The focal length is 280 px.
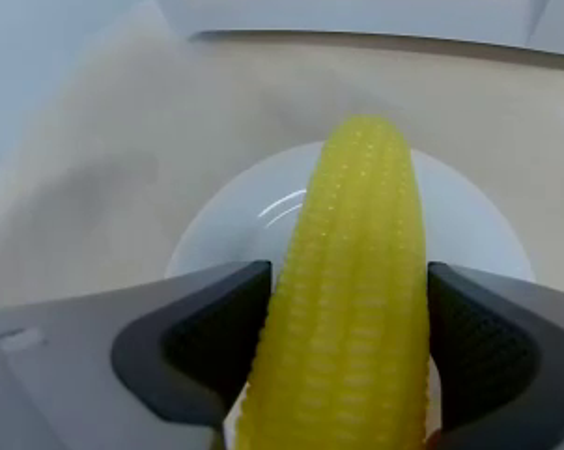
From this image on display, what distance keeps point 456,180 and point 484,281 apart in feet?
0.20

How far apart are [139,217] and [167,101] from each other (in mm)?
104

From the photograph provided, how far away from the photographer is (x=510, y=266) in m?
0.09

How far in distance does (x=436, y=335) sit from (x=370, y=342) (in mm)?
26

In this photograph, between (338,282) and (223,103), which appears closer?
(338,282)

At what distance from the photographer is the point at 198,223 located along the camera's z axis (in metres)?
0.14

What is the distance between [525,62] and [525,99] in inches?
1.67

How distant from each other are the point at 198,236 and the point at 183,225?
0.081 feet

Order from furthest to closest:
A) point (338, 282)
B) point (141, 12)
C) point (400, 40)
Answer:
point (141, 12)
point (400, 40)
point (338, 282)

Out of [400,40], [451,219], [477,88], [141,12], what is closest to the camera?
[451,219]

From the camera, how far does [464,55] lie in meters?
0.15

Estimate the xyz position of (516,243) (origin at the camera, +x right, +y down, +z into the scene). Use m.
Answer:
(0.093, 0.014, 0.094)

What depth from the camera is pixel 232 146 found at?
0.573 ft

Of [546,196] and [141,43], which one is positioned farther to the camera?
[141,43]

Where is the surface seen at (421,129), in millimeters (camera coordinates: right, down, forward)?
(78, -51, 138)

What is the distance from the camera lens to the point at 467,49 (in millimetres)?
147

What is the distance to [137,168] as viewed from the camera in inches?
7.62

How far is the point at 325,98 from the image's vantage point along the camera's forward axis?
6.65 inches

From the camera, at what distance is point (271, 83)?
19.0cm

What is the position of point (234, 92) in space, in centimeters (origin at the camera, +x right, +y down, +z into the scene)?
(-3.9, -9.6, 19.7)

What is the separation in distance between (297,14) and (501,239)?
20.3cm

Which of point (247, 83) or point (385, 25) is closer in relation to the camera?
point (385, 25)

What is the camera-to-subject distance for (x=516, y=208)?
0.351 ft
